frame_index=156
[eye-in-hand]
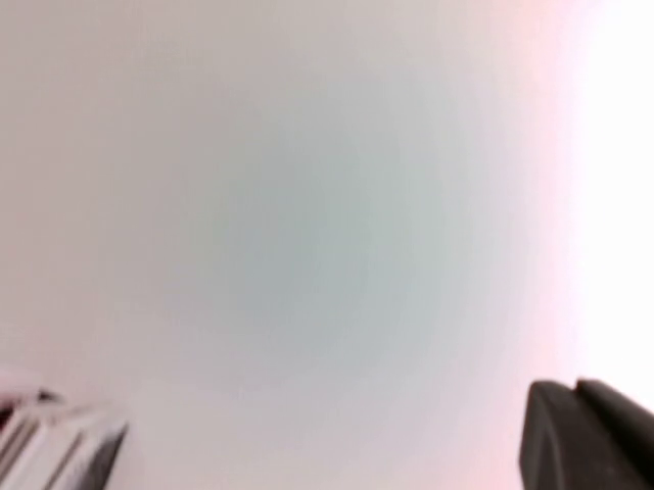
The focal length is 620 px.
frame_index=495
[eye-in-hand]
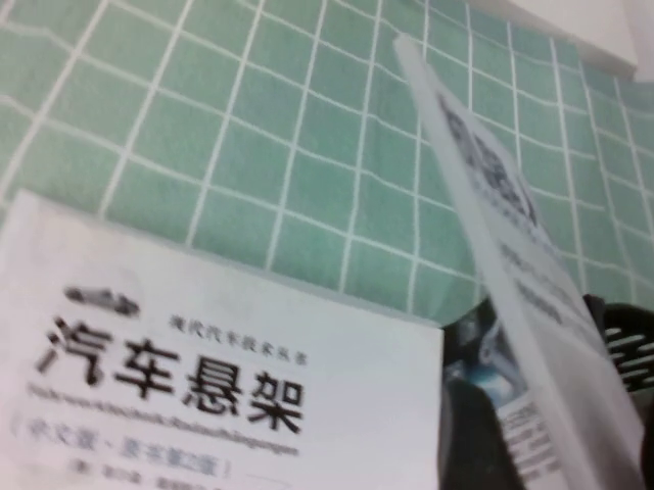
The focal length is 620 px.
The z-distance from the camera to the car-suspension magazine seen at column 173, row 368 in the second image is 24.0 centimeters.
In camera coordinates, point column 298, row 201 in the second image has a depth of 32.1 centimeters.
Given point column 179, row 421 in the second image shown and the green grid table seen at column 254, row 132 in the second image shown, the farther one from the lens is the green grid table seen at column 254, row 132 in the second image shown.
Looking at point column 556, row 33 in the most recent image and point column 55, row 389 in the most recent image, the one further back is point column 556, row 33 in the most recent image.
